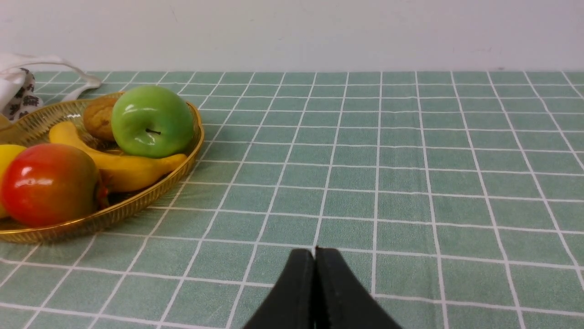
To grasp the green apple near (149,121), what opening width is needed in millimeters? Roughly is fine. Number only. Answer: 77
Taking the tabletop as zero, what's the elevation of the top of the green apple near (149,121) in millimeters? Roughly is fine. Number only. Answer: 78
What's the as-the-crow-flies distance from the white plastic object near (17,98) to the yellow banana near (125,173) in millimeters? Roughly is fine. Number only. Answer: 238
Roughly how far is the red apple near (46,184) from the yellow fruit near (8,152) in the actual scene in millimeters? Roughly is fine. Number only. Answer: 84
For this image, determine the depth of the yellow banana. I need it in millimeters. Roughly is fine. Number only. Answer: 385
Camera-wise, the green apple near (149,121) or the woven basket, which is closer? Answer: green apple
